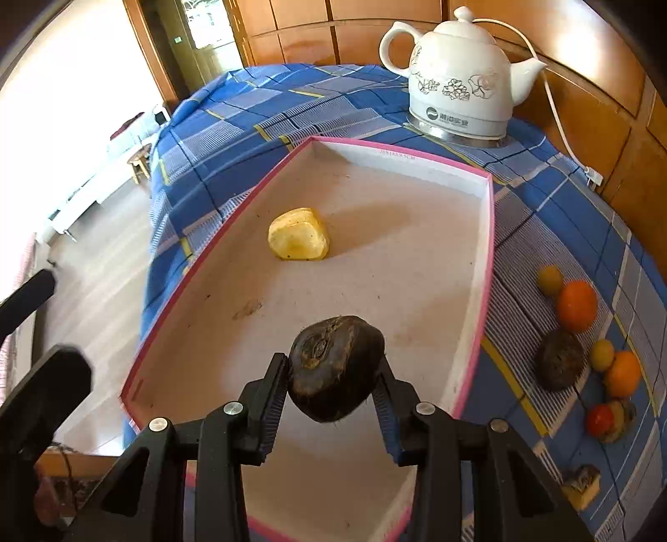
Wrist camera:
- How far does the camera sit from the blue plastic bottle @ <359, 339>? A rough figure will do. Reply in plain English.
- No blue plastic bottle in view, so I can't say.
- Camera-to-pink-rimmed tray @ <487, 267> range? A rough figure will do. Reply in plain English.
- The pink-rimmed tray @ <487, 267> is at a depth of 14 cm.
